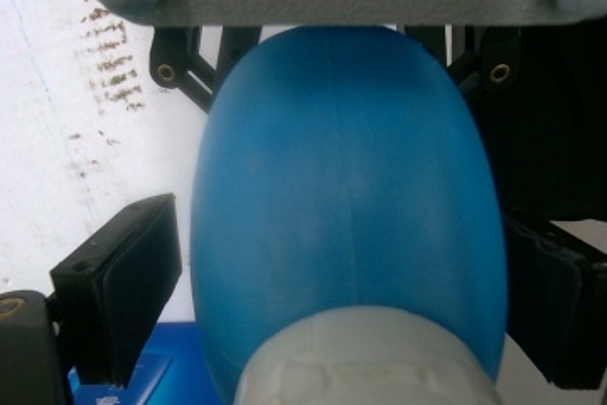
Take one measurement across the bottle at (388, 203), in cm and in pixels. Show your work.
Physical span ≈ 5.7 cm
Edges: (193, 221), (494, 194)
Apparent span = √((494 - 193)² + (221 - 194)²) = 302 px
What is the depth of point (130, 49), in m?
0.264
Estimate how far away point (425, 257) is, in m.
0.063
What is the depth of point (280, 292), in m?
0.063
